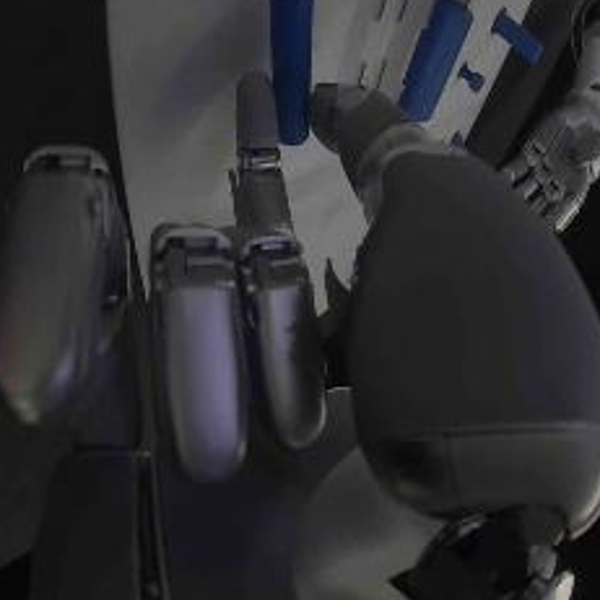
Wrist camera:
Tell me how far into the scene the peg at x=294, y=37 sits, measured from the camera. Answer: 10.5 cm
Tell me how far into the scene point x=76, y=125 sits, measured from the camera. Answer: 10.4 cm
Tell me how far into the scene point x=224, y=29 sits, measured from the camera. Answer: 11.1 cm
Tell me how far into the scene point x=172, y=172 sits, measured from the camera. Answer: 14.2 cm
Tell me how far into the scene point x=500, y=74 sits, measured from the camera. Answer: 33.2 cm
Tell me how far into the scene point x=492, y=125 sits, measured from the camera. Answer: 44.4 cm
